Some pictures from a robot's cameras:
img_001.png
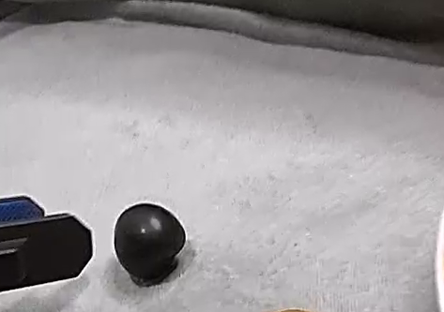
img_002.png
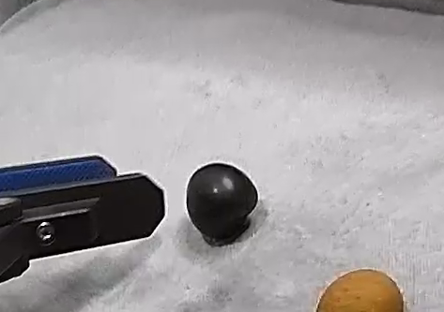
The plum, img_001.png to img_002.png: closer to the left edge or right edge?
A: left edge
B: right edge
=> B
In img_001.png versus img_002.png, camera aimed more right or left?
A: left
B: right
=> B
